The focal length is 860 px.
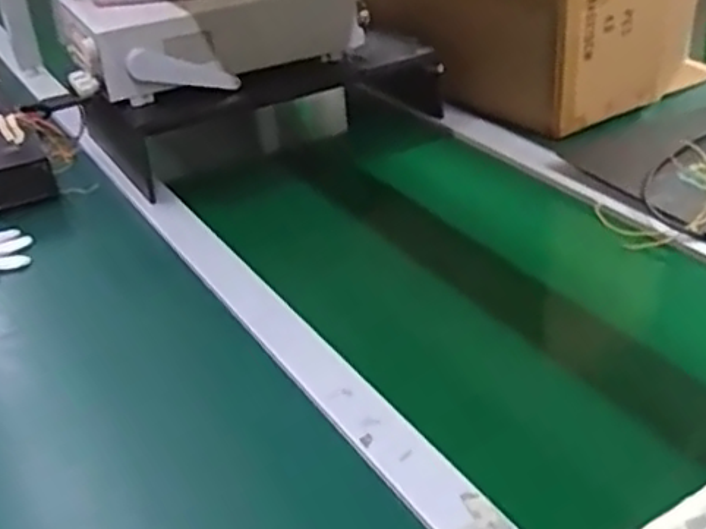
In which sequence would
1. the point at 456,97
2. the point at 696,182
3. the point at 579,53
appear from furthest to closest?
the point at 456,97, the point at 579,53, the point at 696,182

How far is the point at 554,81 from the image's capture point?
114.2 cm

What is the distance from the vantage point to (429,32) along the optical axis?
4.103 ft

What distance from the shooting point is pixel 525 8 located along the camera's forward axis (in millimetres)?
1128

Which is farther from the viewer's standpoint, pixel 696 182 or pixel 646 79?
pixel 646 79

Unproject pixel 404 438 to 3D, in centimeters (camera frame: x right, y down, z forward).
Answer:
(4.2, 14.1, 69.3)

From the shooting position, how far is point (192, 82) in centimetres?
109.8

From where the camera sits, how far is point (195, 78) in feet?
3.59

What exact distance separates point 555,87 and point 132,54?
0.54m

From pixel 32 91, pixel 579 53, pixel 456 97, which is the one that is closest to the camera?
pixel 579 53

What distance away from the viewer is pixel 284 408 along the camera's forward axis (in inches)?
33.27

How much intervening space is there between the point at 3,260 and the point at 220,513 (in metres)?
0.40

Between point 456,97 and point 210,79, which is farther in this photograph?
point 456,97

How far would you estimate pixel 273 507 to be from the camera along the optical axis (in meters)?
0.81

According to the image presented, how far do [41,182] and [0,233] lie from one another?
0.349 ft

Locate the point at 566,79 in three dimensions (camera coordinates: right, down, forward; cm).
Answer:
(27.9, -24.2, 112.9)

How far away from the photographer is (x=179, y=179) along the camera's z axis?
1.38m

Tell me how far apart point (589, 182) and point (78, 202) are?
0.65 meters

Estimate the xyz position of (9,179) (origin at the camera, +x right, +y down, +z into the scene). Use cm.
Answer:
(-42.6, -10.5, 108.8)

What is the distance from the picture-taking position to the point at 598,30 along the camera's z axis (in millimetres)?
1124

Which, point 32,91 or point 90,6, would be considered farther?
point 32,91

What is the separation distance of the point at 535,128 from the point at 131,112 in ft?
1.76

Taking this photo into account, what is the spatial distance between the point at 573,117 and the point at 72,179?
0.68 m
